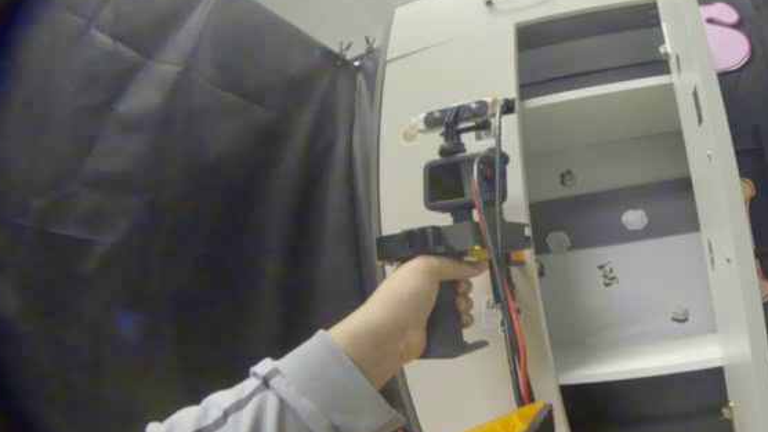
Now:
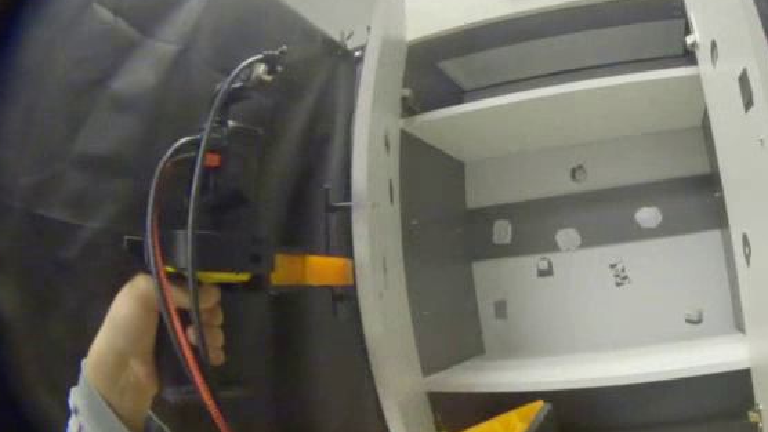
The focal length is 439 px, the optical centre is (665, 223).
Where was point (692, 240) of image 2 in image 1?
[677, 242]
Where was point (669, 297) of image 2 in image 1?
[656, 296]
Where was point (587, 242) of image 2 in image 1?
[577, 244]
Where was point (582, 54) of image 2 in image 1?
[566, 63]
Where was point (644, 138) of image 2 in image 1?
[629, 143]
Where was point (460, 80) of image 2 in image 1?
hidden
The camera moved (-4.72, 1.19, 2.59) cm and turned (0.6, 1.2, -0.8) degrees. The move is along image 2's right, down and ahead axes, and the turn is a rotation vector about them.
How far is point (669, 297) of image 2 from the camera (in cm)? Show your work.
Same point in image 1: (656, 296)
Lens distortion: too large to triangulate
Depth by eye: about 83.2 cm
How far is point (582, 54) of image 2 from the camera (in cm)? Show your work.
Same point in image 1: (566, 63)
Lens distortion: too large to triangulate
Depth by eye: about 75.9 cm
